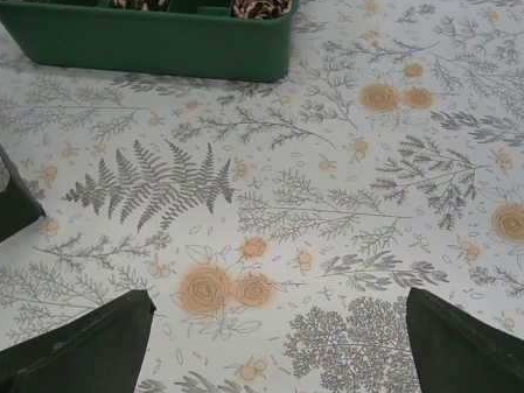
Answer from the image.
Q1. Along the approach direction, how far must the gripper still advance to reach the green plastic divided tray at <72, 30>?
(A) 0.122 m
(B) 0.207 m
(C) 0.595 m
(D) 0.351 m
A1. (D)

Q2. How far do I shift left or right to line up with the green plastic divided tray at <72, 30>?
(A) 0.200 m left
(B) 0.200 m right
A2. (A)

